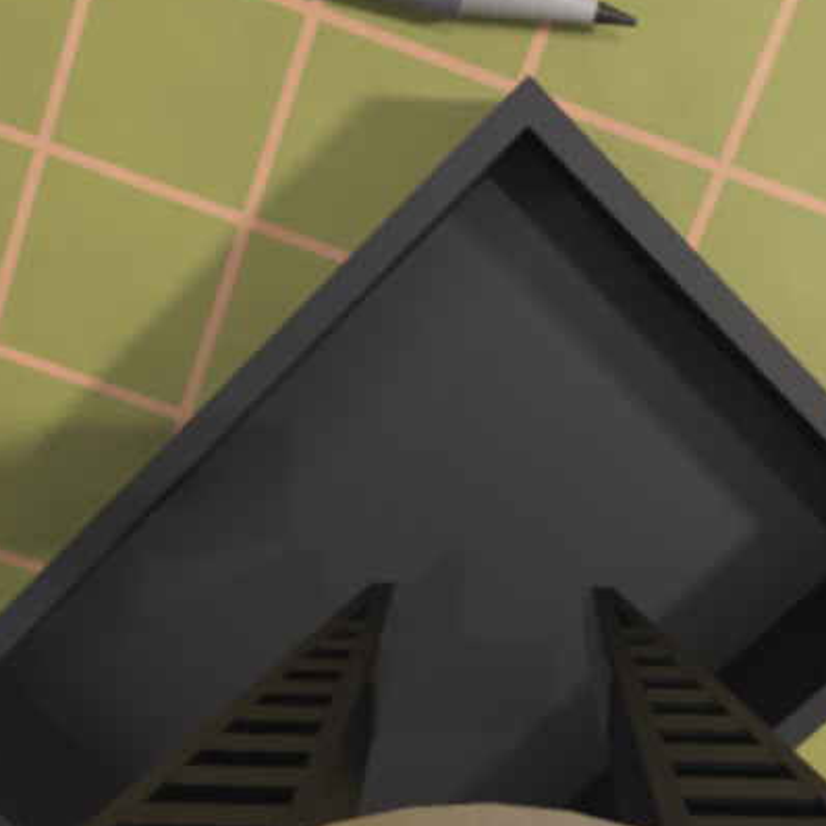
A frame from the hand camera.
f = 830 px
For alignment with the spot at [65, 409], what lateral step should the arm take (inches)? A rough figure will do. 5 in left.
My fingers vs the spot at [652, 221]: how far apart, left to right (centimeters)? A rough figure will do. 3 cm right.
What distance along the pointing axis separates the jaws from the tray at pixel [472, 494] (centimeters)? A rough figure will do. About 9 cm.
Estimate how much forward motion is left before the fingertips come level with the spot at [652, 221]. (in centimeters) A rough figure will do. About 6 cm.
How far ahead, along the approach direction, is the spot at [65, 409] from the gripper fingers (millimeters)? About 91 mm.
